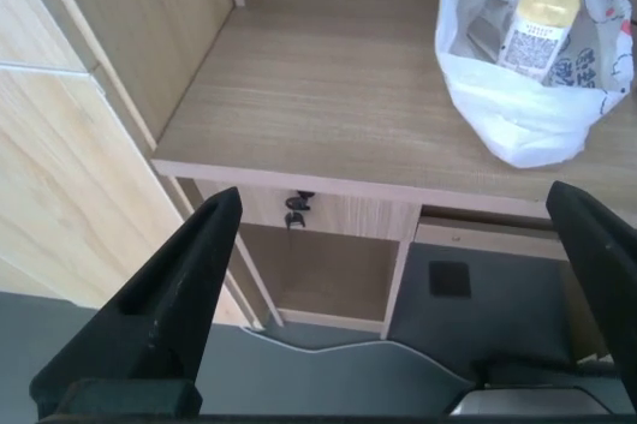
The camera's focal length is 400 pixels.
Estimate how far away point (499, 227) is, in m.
0.521
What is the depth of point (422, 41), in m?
0.586
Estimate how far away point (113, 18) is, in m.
0.370
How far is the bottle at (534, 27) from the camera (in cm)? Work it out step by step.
True size ≈ 5.7 cm
Edge pixels: (514, 19), (565, 39)
Size in pixels = √((565 − 514)² + (39 − 19)²) = 55 px
Distance = focal length × true size ÷ size in pixels = 400 × 5.7 ÷ 55 = 41.5 cm
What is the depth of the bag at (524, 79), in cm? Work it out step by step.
True size ≈ 21.2 cm
Edge pixels: (445, 79), (631, 79)
Size in pixels = 631 − 445 = 186 px
Distance = focal length × true size ÷ size in pixels = 400 × 21.2 ÷ 186 = 45.6 cm
